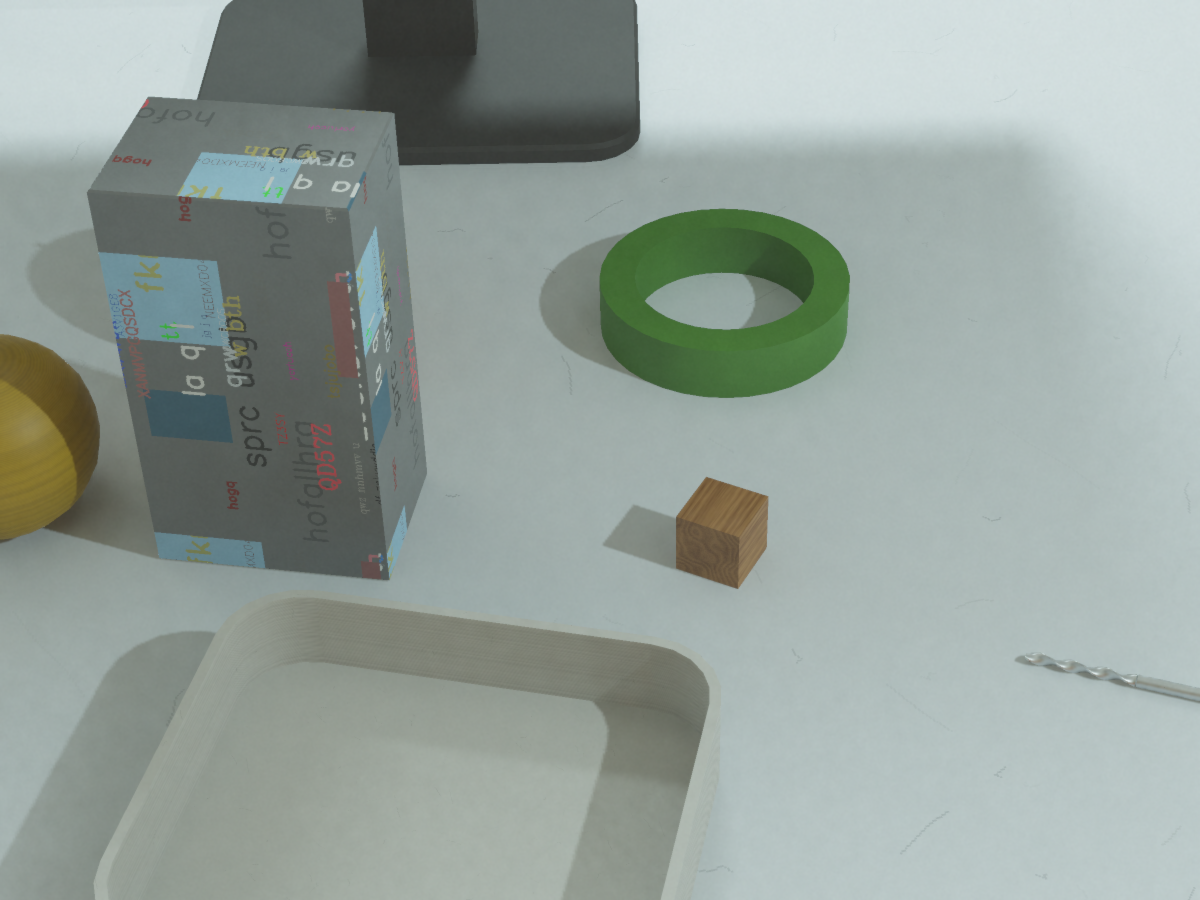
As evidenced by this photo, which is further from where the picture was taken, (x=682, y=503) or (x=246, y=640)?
(x=682, y=503)

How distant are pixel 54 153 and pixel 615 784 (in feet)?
1.63

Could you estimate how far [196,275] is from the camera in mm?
740

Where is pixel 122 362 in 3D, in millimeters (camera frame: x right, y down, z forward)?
(-169, -31, 770)

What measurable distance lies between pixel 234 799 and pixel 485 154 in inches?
16.09

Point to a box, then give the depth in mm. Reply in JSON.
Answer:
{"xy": [265, 332], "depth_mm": 750}

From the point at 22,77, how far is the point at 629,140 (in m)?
0.32

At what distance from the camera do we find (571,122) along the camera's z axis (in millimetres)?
1054

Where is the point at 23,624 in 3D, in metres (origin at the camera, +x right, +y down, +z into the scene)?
(-0.212, 0.064, 0.803)

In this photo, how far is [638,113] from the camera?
1062 millimetres

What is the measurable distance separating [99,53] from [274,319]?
45.0 cm

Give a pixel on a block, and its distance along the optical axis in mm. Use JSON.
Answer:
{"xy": [721, 532], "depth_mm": 796}

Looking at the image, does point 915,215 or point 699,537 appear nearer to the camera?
point 699,537

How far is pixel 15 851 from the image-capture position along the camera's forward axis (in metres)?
0.72

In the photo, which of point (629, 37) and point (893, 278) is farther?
point (629, 37)

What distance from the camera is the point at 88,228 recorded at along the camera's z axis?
1.01 meters

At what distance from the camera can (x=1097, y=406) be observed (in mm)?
890

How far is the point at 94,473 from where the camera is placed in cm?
87.0

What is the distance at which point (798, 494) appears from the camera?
0.85 meters
